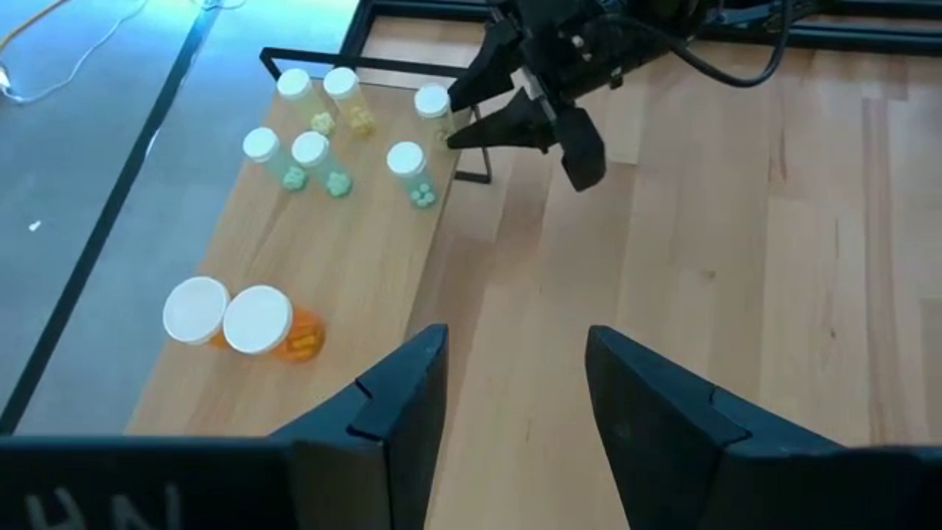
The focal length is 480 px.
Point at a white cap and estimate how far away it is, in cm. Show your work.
Position in the image: (197, 301)
Edge pixels: (184, 342), (206, 276)
Apparent size = √((206 − 184)² + (342 − 276)²) = 70 px
Actual size ≈ 4.6 cm
Distance from the camera = focal length × actual size / apparent size = 480 × 4.6 / 70 = 31.5 cm
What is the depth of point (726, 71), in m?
0.580
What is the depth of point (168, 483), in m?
0.035
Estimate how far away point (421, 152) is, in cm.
34.5
